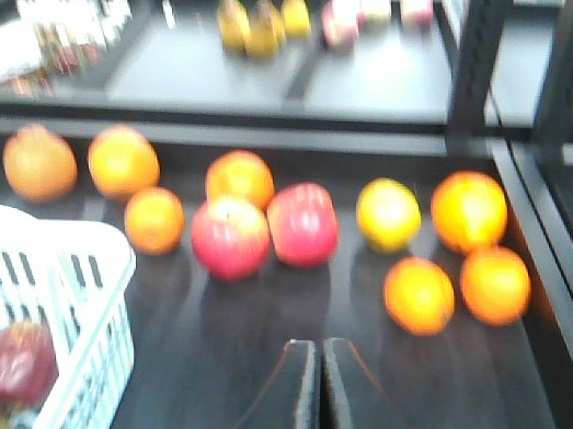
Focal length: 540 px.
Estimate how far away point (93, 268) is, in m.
0.54
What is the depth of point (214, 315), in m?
0.61
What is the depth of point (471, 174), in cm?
79.8
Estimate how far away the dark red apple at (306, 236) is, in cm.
66.9
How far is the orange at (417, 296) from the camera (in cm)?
56.3
